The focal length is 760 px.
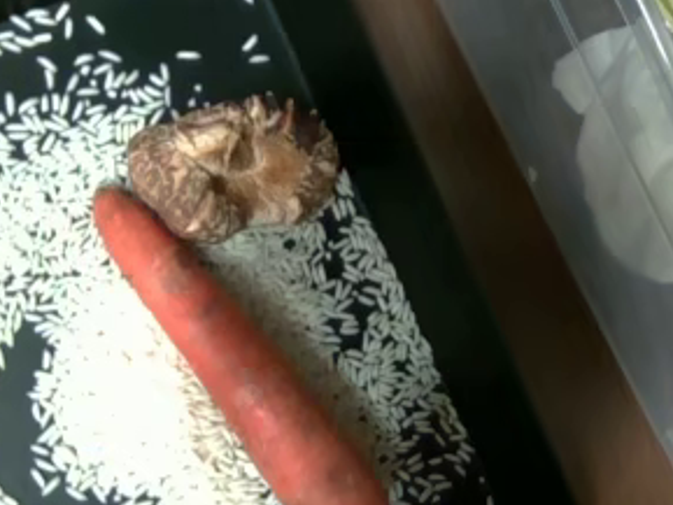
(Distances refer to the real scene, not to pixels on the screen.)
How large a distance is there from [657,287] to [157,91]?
6.73 inches

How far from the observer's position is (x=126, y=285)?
0.779 feet

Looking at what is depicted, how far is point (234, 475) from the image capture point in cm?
24.4

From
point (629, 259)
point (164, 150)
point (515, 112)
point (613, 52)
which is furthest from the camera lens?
point (515, 112)

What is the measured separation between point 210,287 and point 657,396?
6.68 inches

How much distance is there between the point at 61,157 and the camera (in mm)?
234

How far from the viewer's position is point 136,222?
0.739 ft

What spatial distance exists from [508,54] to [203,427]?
0.516ft

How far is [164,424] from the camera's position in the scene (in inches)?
9.39

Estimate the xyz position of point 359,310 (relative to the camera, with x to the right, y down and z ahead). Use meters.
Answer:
(0.008, 0.020, 0.260)

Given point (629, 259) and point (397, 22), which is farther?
point (397, 22)

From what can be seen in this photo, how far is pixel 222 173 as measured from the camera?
228 mm

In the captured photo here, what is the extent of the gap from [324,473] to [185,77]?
0.434 feet

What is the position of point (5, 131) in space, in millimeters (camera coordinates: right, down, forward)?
(-100, -37, 230)

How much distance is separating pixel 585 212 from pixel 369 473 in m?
0.113

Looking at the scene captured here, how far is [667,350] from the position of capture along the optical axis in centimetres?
25.4

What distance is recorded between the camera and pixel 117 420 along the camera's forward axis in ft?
0.769

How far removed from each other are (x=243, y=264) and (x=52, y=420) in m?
0.076

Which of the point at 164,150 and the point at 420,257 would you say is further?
the point at 420,257

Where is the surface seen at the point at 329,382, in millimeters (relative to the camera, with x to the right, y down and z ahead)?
(-2, 44, 255)

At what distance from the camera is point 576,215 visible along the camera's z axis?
264 mm

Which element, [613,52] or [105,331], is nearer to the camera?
[613,52]

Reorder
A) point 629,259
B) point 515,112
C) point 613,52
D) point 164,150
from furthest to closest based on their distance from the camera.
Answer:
point 515,112 > point 629,259 > point 164,150 > point 613,52
